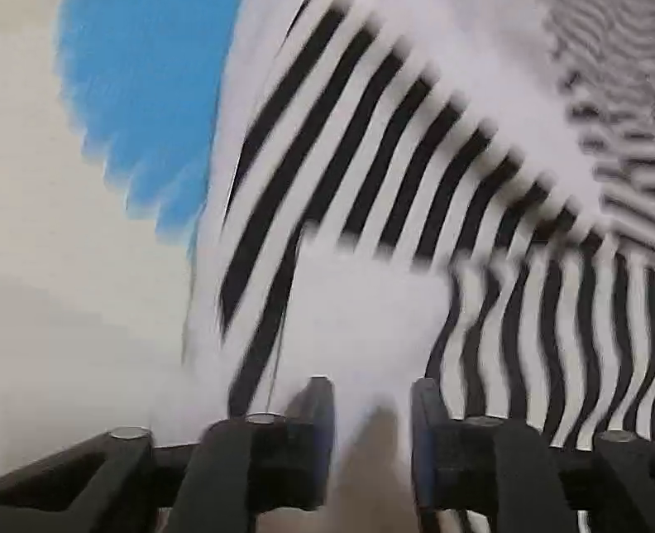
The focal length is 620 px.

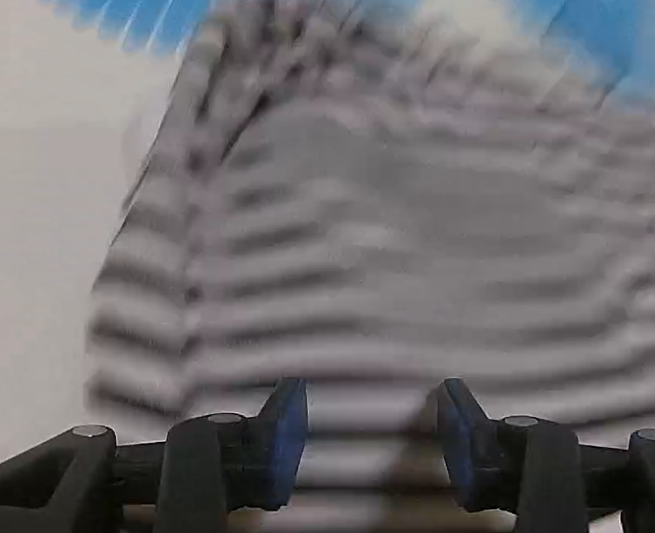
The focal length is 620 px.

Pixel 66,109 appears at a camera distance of 22.9 centimetres.
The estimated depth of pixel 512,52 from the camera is 30.8 centimetres.
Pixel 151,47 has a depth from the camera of 25.1 centimetres.
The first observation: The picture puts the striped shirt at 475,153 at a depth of 25.5 centimetres.
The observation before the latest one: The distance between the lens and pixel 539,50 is 28.2 centimetres.
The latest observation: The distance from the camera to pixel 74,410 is 18.9 centimetres.
